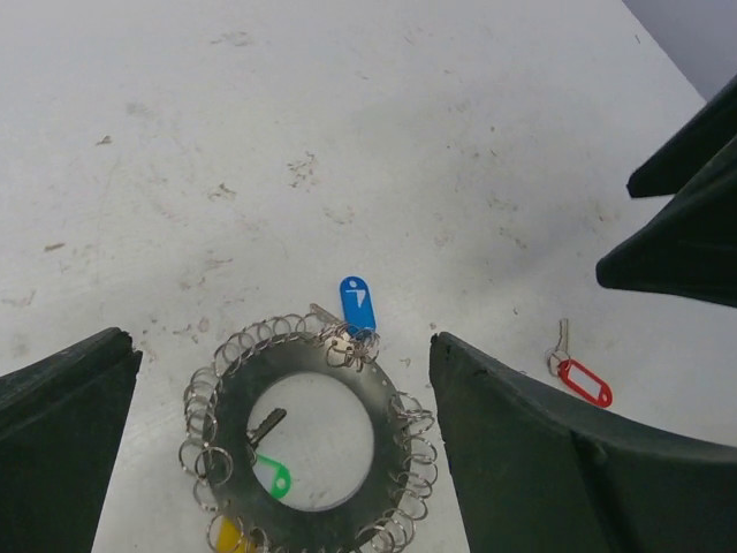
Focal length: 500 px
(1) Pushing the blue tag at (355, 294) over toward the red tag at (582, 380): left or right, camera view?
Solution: right
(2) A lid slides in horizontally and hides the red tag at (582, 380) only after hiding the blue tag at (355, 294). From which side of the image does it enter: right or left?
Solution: left
